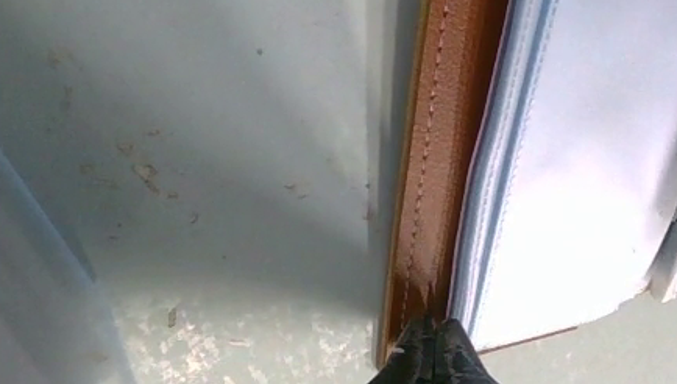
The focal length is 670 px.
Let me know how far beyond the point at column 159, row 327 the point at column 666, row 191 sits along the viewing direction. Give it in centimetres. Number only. 2.7
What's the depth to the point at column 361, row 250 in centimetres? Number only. 13.5
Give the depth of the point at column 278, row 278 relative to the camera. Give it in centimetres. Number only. 13.0
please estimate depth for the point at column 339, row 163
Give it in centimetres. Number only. 12.3
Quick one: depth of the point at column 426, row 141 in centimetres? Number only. 12.4
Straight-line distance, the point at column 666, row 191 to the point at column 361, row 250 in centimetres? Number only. 7.6
